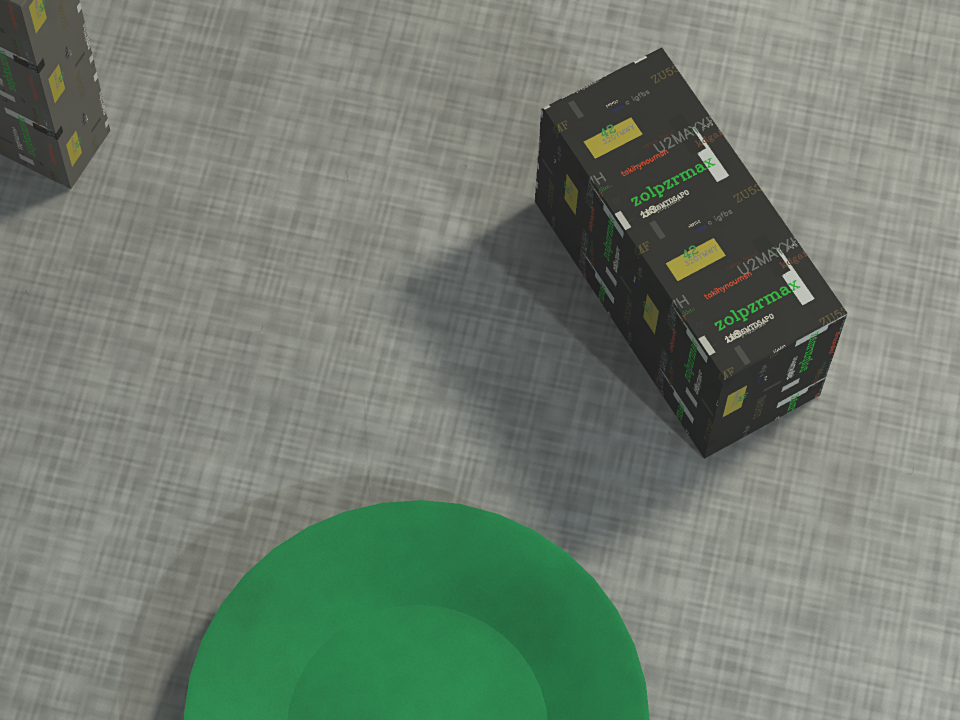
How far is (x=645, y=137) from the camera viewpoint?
121.2cm

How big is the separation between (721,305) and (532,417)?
0.126 metres

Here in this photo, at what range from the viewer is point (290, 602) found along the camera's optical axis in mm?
1207

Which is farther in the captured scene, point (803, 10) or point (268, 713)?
point (803, 10)

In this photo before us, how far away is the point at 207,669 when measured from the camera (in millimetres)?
1186

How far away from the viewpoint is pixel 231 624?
1196 millimetres

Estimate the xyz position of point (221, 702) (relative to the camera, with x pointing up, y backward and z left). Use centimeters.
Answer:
(-15.2, -118.5, 11.5)

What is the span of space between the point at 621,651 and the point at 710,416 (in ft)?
0.373

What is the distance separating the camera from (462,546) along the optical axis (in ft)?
3.992

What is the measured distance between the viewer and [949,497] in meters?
1.246

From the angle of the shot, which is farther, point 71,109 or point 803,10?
point 803,10

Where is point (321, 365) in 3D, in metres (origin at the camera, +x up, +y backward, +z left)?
(-0.003, -1.269, 0.075)

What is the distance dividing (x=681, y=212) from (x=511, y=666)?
0.218 metres

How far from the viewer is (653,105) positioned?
1.219m

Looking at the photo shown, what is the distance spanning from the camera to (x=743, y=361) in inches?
46.00

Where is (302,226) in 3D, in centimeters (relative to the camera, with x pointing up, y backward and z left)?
(6.5, -129.8, 8.6)

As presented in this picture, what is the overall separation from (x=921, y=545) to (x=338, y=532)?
0.270 meters

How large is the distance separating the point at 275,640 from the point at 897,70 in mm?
427

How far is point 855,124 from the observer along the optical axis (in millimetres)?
1325

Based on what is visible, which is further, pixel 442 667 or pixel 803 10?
pixel 803 10

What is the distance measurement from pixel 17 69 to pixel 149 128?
0.121 m
